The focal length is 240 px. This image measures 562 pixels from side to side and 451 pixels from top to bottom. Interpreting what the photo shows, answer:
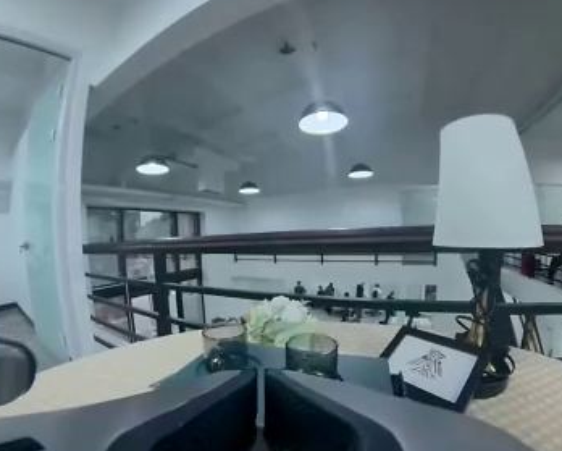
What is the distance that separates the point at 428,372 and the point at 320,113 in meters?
2.39

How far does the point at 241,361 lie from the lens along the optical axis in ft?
0.81

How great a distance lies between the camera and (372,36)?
231.7 centimetres

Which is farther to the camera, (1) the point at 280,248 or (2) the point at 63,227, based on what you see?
(2) the point at 63,227

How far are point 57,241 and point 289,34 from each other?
2824 mm

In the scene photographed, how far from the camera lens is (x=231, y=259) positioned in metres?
6.79

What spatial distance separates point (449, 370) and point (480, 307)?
0.10 m

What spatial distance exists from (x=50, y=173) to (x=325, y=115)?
7.582ft

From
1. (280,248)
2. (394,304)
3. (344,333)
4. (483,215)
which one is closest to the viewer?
(483,215)

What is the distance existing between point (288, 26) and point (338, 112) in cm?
106.7

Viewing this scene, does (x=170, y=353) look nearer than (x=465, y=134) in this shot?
No

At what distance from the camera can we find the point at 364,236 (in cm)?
70.1

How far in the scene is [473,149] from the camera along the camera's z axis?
26.8 centimetres

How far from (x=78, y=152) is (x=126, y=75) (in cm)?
60.8

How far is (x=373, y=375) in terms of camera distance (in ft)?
0.74

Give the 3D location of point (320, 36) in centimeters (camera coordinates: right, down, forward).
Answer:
(45.1, -206.2, 233.6)

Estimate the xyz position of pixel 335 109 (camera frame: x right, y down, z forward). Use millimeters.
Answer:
(528, -1131, 2264)

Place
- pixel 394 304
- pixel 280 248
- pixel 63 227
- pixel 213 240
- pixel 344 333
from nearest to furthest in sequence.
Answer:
pixel 344 333 < pixel 394 304 < pixel 280 248 < pixel 213 240 < pixel 63 227

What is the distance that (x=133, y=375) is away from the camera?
308 mm

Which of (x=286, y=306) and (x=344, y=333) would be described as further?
(x=344, y=333)

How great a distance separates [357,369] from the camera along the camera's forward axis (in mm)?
242

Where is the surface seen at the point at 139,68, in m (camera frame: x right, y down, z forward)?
(-0.885, -1.039, 1.306)

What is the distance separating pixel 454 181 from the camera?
29.0 cm
